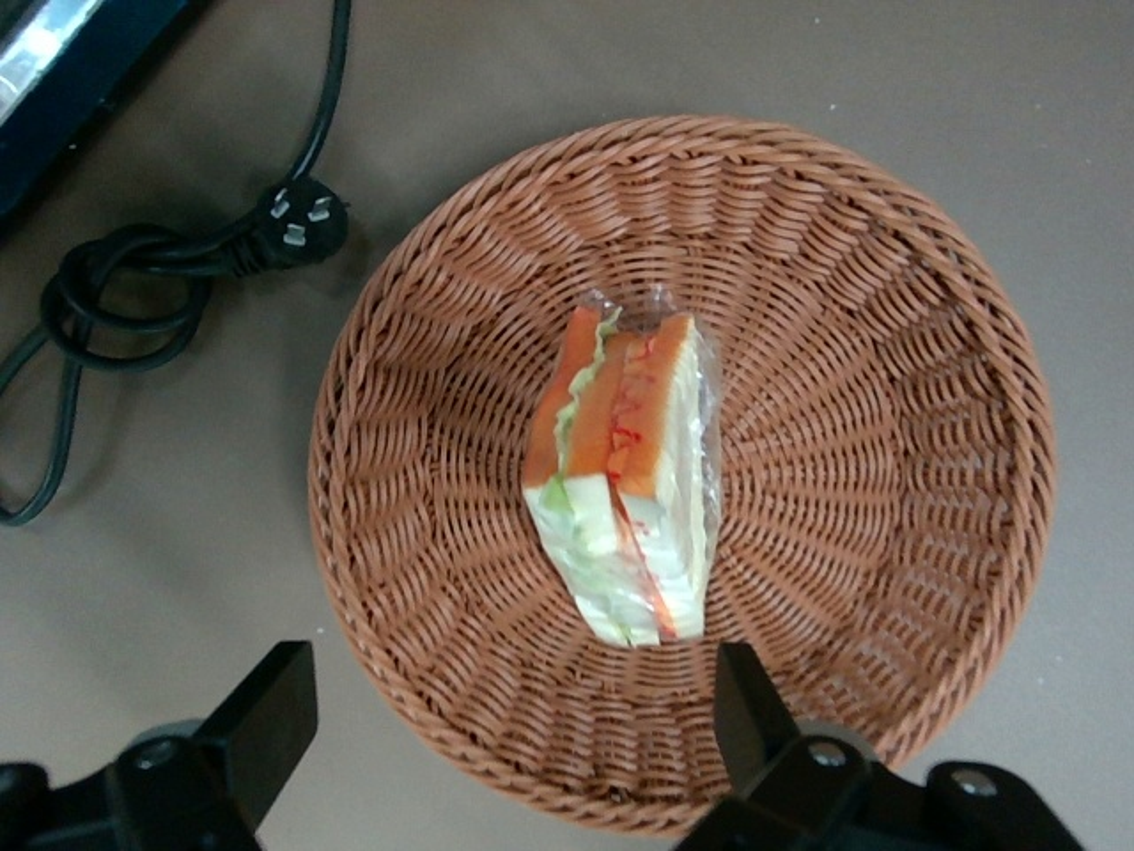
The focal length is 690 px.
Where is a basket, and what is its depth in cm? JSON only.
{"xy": [851, 444], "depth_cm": 30.3}
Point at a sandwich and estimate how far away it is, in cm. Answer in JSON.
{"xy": [626, 479], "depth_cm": 19.2}
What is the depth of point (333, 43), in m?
0.297
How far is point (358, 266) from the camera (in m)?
0.315
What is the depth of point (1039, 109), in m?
0.297
